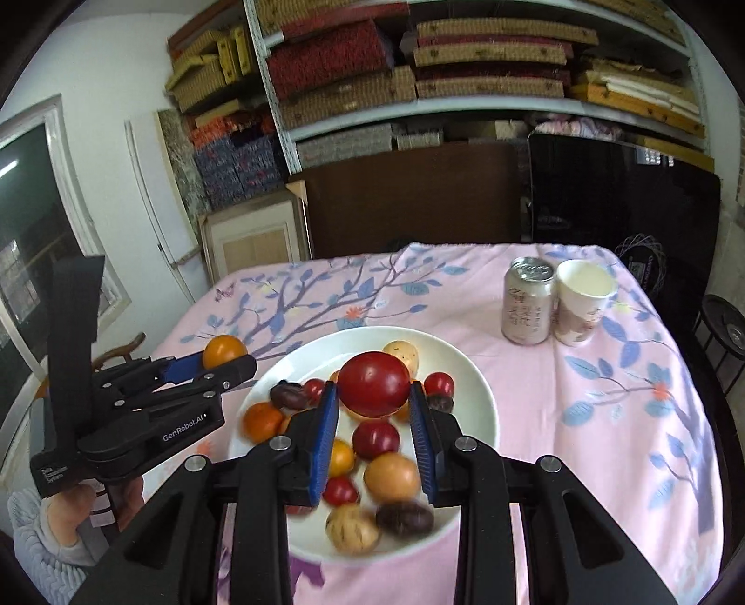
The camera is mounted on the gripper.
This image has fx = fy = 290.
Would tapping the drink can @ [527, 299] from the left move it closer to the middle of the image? no
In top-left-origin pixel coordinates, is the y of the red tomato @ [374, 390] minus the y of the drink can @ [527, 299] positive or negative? positive
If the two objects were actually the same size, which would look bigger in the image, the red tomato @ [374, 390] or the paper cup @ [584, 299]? the red tomato
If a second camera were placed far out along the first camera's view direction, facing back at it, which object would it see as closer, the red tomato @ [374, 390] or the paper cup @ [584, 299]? the paper cup
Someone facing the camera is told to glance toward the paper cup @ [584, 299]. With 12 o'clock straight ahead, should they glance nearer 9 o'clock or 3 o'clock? 9 o'clock
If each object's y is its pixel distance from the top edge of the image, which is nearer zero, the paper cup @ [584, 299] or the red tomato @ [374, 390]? the paper cup
